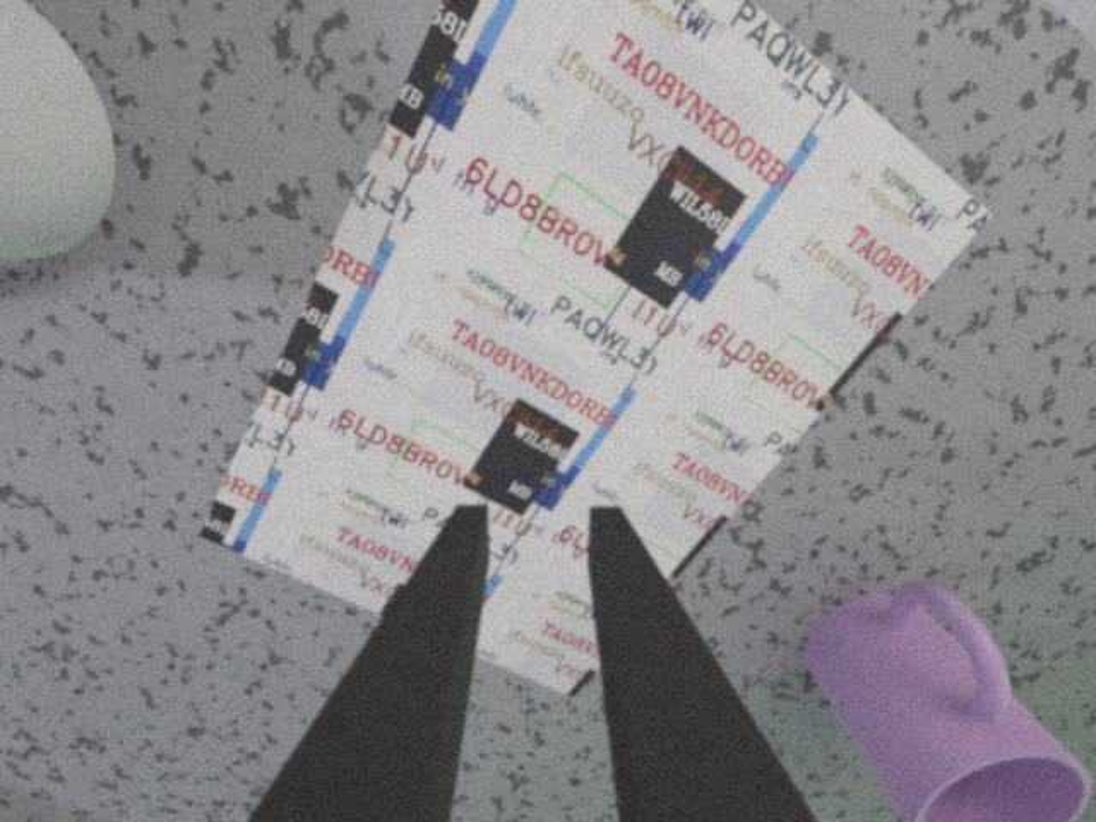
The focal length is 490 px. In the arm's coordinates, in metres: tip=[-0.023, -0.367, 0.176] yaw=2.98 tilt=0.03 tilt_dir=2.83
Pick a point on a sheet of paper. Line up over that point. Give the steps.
Sheet of paper: pixel (581, 305)
Spot straight below the gripper: (534, 393)
Gap right in the image ≈ 0.018 m
Gap up in the image ≈ 0.037 m
Image right, in the arm's axes = (cos(yaw), sin(yaw)) = (cos(2.98), sin(2.98)) = (-0.987, 0.161)
Image up, in the arm's axes = (-sin(yaw), cos(yaw)) = (-0.161, -0.987)
Move = gap right * image right + gap up * image up = 0.018 * (-0.987, 0.161) + 0.037 * (-0.161, -0.987) = (-0.024, -0.034) m
New position = tip + move = (-0.023, -0.367) + (-0.024, -0.034) = (-0.047, -0.401) m
Distance to move = sqrt((-0.024)^2 + (-0.034)^2) = 0.042 m
Lined up to begin with (within 0.02 m)? 0.042 >= 0.02, so no
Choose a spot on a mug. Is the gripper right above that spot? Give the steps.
Mug: pixel (937, 713)
Spot straight below the gripper: (534, 393)
Gap right in the image ≈ 0.165 m
Gap up in the image ≈ -0.115 m
Image right, in the arm's axes = (cos(yaw), sin(yaw)) = (cos(2.98), sin(2.98)) = (-0.987, 0.161)
Image up, in the arm's axes = (-sin(yaw), cos(yaw)) = (-0.161, -0.987)
Move = gap right * image right + gap up * image up = 0.165 * (-0.987, 0.161) + (-0.115) * (-0.161, -0.987) = (-0.144, 0.140) m
New position = tip + move = (-0.023, -0.367) + (-0.144, 0.140) = (-0.167, -0.227) m
Distance to move = sqrt((-0.144)^2 + 0.140^2) = 0.201 m
Lined up (within 0.02 m)? 0.201 >= 0.02, so no
